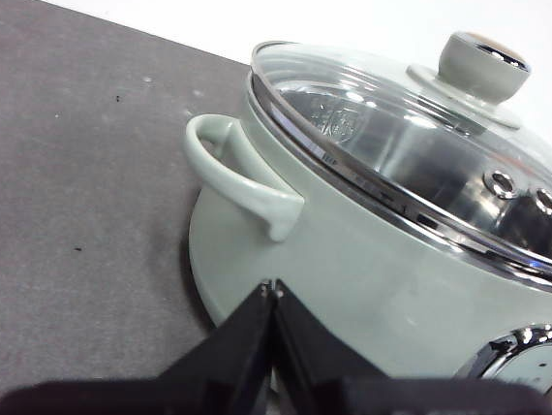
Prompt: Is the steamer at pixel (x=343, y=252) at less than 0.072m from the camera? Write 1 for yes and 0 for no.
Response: 0

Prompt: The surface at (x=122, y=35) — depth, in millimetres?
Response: 640mm.

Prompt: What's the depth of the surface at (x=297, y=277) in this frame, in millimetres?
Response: 195mm.

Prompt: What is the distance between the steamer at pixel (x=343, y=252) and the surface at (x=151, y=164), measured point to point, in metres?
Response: 0.259m.

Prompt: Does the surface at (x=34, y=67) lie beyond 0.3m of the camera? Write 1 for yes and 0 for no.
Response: 1

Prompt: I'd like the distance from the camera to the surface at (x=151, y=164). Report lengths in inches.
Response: 15.4in.

